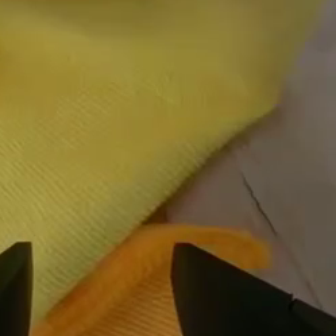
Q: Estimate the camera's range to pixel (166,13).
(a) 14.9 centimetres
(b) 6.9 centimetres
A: a
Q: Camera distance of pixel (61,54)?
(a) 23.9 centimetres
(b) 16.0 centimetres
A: b
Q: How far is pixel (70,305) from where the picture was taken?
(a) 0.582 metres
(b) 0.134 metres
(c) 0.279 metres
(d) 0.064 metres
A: b
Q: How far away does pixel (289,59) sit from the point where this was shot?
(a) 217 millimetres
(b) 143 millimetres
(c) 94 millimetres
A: b
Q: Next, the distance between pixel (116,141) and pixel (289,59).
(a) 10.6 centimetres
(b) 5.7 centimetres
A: b
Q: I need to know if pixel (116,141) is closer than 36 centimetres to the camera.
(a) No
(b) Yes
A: b
